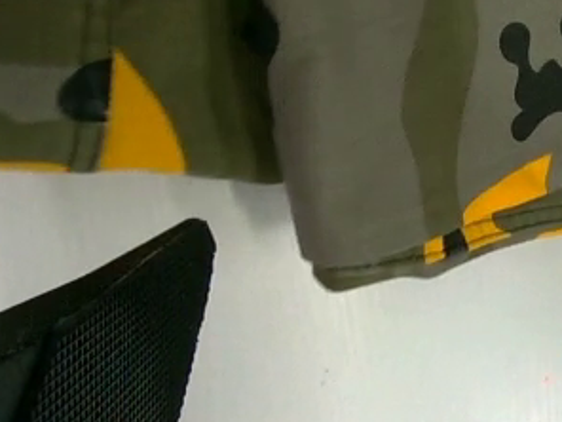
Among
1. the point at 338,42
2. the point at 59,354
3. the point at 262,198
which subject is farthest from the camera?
the point at 262,198

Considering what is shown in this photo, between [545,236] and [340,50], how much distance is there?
0.407 ft

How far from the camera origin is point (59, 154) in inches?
8.66

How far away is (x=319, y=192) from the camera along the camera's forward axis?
23.0 cm

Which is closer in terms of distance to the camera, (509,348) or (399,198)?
(399,198)

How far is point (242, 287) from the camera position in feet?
0.908

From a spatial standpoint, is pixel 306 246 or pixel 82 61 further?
pixel 306 246

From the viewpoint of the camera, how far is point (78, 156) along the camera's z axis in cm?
22.3

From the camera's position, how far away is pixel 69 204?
0.252 metres

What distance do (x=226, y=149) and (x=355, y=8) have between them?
0.062 metres

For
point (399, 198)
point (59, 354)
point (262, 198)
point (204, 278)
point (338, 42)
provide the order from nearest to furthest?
point (59, 354)
point (204, 278)
point (338, 42)
point (399, 198)
point (262, 198)

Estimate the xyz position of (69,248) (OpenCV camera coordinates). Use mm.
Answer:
(-66, 11, 255)

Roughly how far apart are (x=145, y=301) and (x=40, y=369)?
0.031m

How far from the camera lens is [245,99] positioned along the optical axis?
23.9cm

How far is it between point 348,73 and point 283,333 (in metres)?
0.110

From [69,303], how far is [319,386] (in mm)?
204

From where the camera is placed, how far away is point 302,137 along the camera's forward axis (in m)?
0.223

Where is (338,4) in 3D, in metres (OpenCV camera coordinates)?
(0.017, -0.059, 0.211)

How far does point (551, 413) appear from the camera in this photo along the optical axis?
13.45 inches

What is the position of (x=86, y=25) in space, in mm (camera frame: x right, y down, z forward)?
(-53, -52, 215)

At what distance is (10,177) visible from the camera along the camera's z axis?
245mm
